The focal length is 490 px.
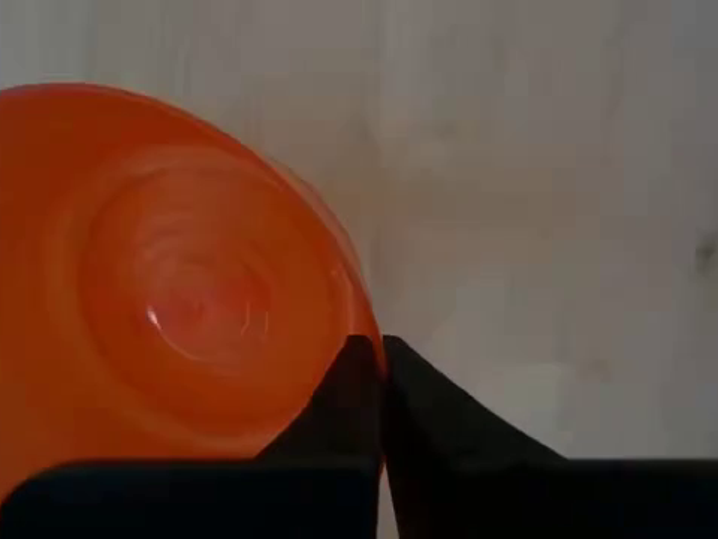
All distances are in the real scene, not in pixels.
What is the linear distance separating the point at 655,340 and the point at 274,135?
0.177 metres

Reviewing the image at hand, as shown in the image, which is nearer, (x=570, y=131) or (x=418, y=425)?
(x=418, y=425)

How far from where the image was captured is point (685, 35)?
0.170 meters

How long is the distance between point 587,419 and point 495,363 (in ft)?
0.177

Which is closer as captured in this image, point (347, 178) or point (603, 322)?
point (347, 178)

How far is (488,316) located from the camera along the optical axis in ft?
0.659

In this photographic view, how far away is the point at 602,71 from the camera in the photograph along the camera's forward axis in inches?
6.80

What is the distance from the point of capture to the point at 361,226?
18.7 centimetres

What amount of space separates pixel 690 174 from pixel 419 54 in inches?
4.38

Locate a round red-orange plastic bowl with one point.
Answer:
[121,285]

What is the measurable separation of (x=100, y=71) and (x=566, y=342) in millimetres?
209

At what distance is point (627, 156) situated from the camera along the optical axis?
0.182 meters

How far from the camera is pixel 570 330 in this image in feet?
0.670

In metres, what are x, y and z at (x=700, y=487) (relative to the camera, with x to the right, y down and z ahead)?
(0.025, 0.016, 0.036)

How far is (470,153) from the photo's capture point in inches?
7.09

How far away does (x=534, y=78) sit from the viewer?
17.3cm

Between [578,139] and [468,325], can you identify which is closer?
[578,139]

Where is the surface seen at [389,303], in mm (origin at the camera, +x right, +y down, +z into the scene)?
(12, 14, 198)
